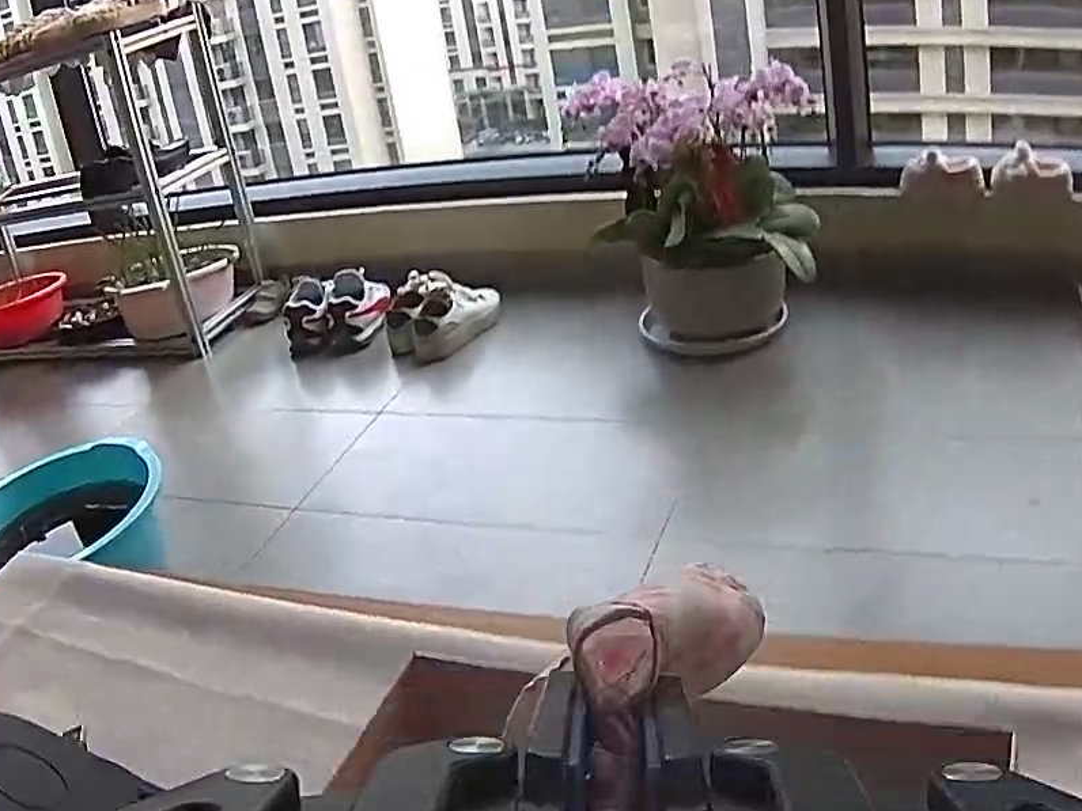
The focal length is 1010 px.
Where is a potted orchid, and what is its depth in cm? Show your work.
Pixel: (718, 224)
Edges: (684, 63), (705, 344)
Size in pixels = √((705 − 684)² + (344 − 63)²) = 282 px
Actual size ≈ 51.4 cm
Distance from the camera = focal length × actual size ÷ size in pixels = 1010 × 51.4 ÷ 282 = 184.1 cm
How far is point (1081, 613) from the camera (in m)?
1.128
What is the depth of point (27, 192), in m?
2.328
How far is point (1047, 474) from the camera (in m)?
1.365
